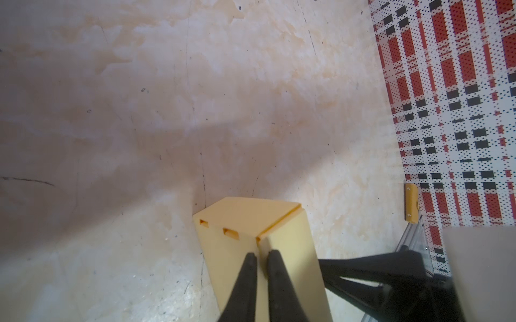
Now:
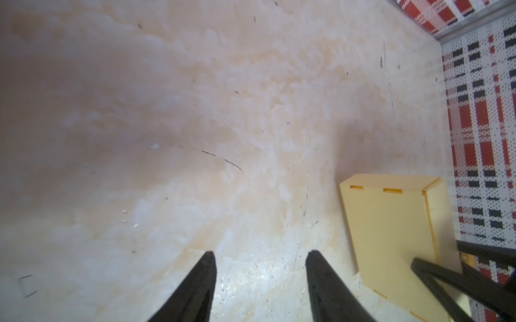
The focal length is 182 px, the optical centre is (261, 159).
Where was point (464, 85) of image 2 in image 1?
[390, 16]
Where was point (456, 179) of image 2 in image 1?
[394, 116]
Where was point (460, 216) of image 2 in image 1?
[402, 150]
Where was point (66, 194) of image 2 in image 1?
out of view
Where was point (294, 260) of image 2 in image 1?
[199, 275]
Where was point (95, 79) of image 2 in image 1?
out of view
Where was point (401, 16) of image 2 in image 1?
out of view
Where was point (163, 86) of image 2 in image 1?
out of view
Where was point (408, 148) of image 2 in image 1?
[340, 94]
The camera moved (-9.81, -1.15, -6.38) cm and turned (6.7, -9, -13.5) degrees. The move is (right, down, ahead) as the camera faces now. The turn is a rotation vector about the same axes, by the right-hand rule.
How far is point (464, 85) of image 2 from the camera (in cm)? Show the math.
In image 1: (390, 16)
Lens distortion: small, but non-square pixels can throw off triangulation
Depth by eye ≈ 57.4 cm
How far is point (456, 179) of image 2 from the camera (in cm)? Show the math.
In image 1: (394, 116)
Lens distortion: small
Without the rotation = (394, 116) rotated by (-6.7, 9, 13.5) degrees = (447, 173)
Shift in x = 447 - 456 = -9 px, too small to triangulate
Depth by eye ≈ 59.4 cm
